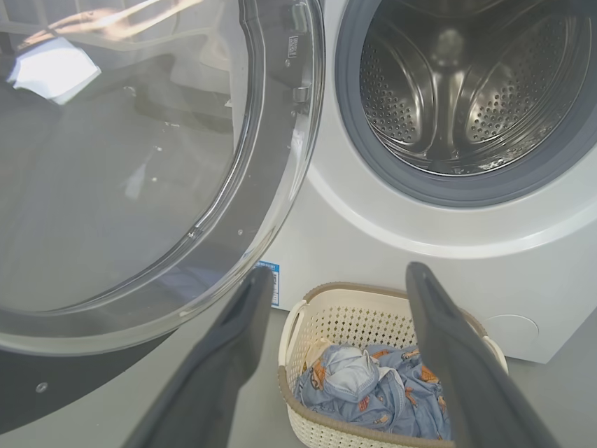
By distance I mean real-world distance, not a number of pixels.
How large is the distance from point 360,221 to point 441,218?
0.114m

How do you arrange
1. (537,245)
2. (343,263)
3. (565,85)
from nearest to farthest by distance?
(565,85) < (537,245) < (343,263)

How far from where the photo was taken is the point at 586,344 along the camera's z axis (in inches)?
24.22

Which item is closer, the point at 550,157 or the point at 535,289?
the point at 550,157

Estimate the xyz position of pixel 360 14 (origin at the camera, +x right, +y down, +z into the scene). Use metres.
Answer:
(0.064, -0.219, 0.348)

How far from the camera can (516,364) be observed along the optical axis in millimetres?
579

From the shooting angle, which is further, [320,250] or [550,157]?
[320,250]

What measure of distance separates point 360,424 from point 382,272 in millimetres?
208

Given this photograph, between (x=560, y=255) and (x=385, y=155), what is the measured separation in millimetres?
277

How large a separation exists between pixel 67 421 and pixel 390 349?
47.2 cm

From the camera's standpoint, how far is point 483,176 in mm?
434

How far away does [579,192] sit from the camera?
1.282ft

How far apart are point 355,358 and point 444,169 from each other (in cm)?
29.7

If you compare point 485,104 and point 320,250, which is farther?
point 320,250

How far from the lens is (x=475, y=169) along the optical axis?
1.439ft

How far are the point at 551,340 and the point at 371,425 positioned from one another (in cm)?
33.8

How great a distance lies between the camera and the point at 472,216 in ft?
1.488

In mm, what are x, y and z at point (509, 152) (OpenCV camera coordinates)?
(272, -91, 413)

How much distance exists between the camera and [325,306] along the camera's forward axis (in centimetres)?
55.2

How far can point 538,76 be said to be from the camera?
1.203 ft

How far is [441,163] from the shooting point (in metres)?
0.450

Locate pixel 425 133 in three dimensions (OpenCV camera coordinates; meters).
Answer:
(0.170, -0.121, 0.442)

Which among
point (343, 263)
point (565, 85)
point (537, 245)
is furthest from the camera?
point (343, 263)
